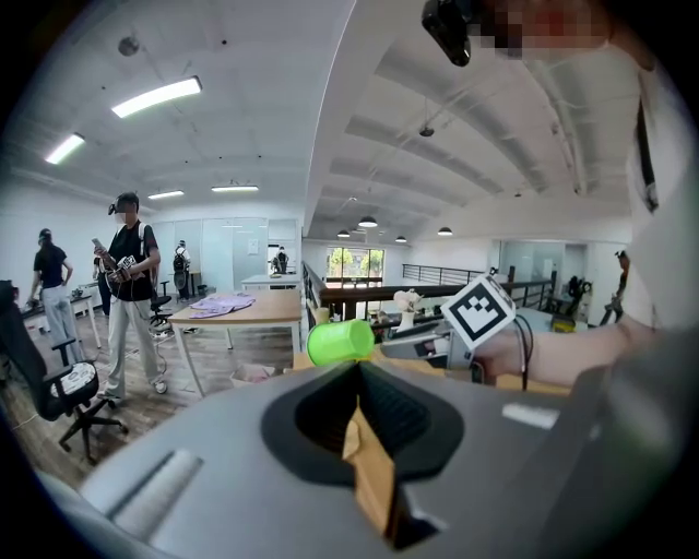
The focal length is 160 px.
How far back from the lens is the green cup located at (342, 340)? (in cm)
roughly 19.2 cm
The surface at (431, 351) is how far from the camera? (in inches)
roughly 8.1 in
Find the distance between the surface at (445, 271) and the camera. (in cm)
roughly 623.6 cm
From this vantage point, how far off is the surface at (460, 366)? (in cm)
roughly 18.0 cm
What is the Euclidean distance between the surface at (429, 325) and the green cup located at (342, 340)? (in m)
roughly 0.173 m
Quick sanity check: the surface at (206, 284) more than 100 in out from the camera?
yes
